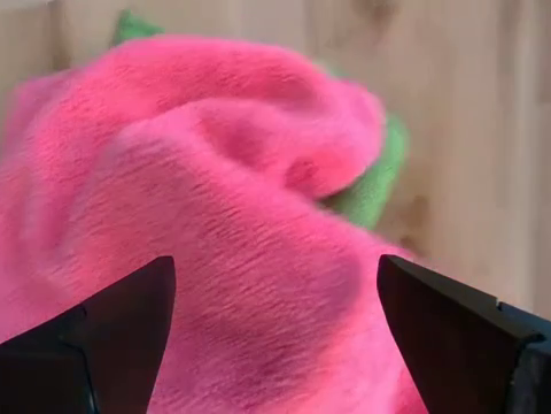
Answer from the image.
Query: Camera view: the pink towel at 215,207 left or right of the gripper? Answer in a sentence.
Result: To center on the pink towel at 215,207, the arm must translate left.
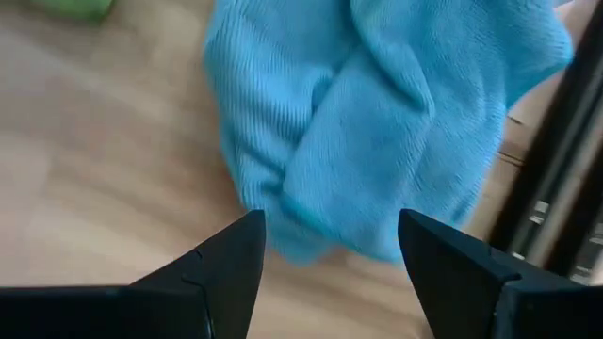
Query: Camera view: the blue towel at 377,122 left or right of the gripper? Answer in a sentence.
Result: To center on the blue towel at 377,122, the arm must translate right.
